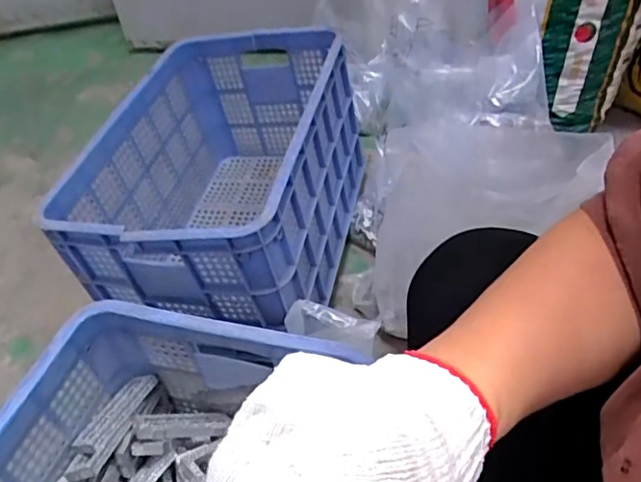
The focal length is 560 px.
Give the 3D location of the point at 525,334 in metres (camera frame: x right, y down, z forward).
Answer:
(0.103, 0.047, 0.281)

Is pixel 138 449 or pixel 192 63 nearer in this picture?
pixel 138 449

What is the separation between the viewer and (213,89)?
109.9cm

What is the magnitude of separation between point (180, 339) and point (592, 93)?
0.930 m

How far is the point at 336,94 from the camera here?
0.952 metres

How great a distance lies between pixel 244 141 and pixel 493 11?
22.33 inches

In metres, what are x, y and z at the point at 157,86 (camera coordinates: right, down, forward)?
(-0.286, -0.271, 0.982)

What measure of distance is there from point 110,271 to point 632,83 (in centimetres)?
115.7

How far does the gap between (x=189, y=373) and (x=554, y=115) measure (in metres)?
0.878

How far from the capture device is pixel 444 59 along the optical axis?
1.210m

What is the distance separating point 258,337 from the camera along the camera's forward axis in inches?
23.29

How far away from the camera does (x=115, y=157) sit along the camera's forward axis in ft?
2.940

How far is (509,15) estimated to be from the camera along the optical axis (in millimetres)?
1087

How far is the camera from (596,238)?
12.43 inches

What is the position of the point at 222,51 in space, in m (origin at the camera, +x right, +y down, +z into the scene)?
(-0.182, -0.352, 1.043)

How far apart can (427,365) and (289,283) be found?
1.669 ft

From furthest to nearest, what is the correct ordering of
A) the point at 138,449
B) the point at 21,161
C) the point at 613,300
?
the point at 21,161, the point at 138,449, the point at 613,300

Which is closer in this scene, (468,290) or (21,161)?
(468,290)

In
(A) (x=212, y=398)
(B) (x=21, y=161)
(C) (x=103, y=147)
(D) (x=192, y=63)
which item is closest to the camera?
(A) (x=212, y=398)

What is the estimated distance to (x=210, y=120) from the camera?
44.90 inches

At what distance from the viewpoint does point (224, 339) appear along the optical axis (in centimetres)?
60.5

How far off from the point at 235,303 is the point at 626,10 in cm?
86.4

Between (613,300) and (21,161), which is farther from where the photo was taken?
(21,161)
